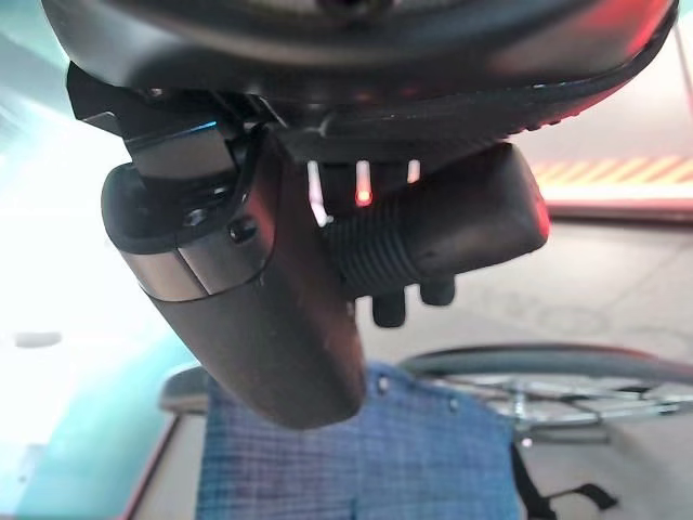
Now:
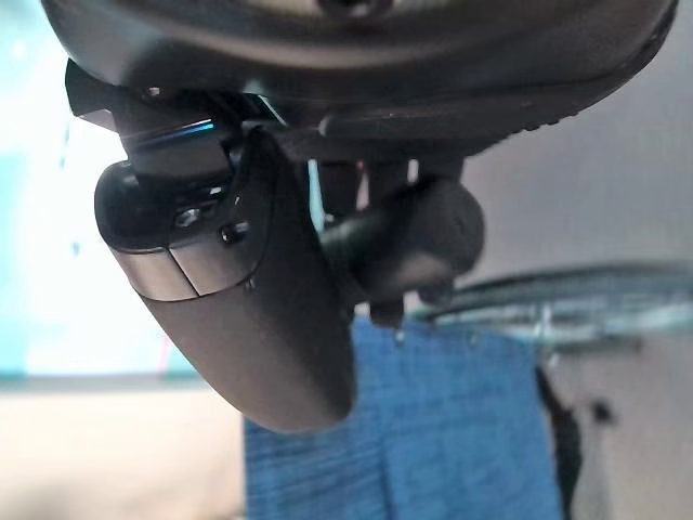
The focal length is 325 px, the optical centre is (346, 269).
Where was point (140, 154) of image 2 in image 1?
on the gripper
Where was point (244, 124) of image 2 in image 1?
on the gripper
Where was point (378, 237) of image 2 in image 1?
moved
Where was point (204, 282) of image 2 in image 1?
moved
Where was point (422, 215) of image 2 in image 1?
moved
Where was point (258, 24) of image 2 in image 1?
on the gripper
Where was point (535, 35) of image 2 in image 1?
on the gripper
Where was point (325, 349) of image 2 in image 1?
on the gripper
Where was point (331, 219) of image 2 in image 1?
moved
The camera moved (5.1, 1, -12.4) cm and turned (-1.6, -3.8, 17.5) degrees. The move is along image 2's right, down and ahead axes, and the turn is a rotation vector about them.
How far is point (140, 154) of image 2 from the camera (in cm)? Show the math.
Match in image 1: it moves with the camera, so can't triangulate
Depth by eye ≈ 5.3 cm
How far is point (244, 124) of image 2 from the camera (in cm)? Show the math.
Match in image 1: it moves with the camera, so can't triangulate
Depth by eye ≈ 5.5 cm
